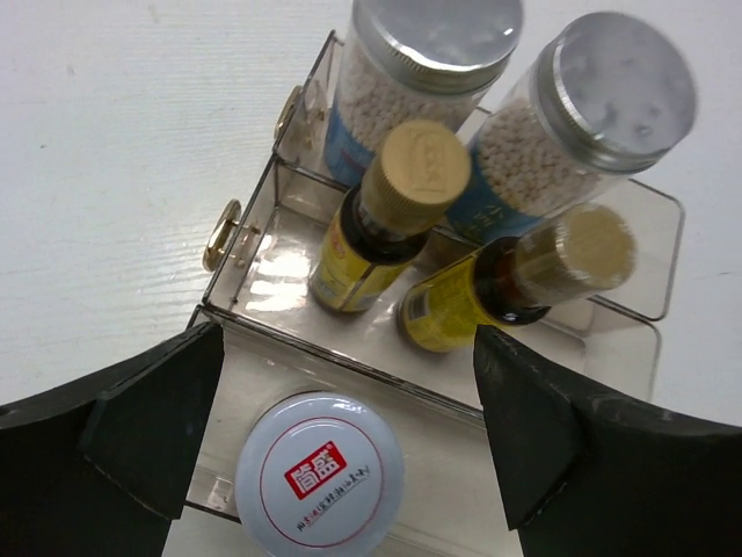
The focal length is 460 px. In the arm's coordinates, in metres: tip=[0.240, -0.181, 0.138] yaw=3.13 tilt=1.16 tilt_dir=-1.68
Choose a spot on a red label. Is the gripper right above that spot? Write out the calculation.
Red label: at (319, 476)
Going straight down, the gripper lands at: (306, 365)
Gap right in the image ≈ -0.003 m
Gap up in the image ≈ -0.047 m
Image right, in the arm's axes = (cos(yaw), sin(yaw)) = (cos(3.13), sin(3.13)) = (-1.000, 0.012)
Image up, in the arm's axes = (-sin(yaw), cos(yaw)) = (-0.012, -1.000)
Move = gap right · image right + gap up · image up = -0.003 · (-1.000, 0.012) + (-0.047) · (-0.012, -1.000) = (0.004, 0.047) m
Goal = tip + move = (0.240, -0.181) + (0.004, 0.047) = (0.244, -0.134) m
Distance to move = √(0.004² + 0.047²) = 0.047 m
Lined up (within 0.02 m)? 0.047 ≥ 0.02, so no
